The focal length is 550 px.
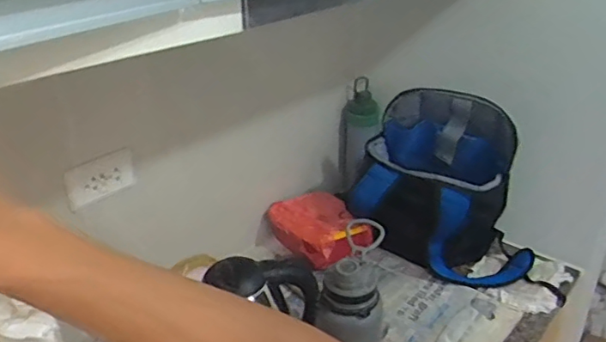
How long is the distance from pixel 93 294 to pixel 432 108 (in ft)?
2.840

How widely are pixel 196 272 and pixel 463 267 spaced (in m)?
0.558

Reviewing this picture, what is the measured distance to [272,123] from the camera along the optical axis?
1419 millimetres

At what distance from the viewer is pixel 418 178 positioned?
1.001 m

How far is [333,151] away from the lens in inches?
57.02

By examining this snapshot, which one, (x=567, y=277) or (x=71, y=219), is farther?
(x=567, y=277)

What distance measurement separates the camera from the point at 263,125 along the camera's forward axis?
142.4 cm

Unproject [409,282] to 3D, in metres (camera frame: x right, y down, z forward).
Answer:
(0.210, 0.220, 1.093)

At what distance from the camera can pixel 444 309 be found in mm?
1006

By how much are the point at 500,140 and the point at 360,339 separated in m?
0.593

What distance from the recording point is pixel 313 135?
1.425 m

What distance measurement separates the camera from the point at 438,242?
3.457 feet

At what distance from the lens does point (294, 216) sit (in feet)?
3.988

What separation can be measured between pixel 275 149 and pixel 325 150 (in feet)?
0.434

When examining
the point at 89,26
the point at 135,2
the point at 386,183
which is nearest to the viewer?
the point at 89,26

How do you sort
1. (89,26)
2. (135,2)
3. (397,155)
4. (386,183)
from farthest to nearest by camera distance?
(397,155)
(386,183)
(135,2)
(89,26)

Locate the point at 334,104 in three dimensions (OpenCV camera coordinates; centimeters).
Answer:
(7.7, -16.4, 136.1)

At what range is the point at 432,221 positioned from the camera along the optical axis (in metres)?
1.050

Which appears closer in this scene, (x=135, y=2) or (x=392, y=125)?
(x=135, y=2)

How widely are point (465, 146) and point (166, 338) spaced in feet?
2.973

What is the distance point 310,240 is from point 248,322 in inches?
29.61

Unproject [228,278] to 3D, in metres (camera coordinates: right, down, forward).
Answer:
(-0.110, 0.159, 0.814)

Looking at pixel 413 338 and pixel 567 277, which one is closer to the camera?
pixel 413 338
